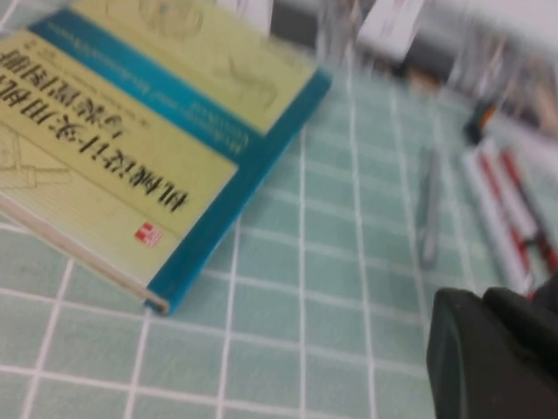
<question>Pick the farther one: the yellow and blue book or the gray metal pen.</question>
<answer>the gray metal pen</answer>
